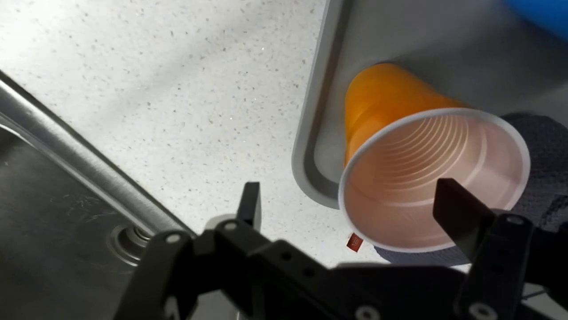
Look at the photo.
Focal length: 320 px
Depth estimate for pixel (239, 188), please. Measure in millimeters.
323 millimeters

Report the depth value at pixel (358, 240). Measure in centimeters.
34.2 centimeters

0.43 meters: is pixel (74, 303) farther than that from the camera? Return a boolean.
true

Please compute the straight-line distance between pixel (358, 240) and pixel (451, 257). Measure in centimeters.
9.0 centimeters

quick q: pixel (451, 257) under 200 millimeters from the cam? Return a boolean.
false

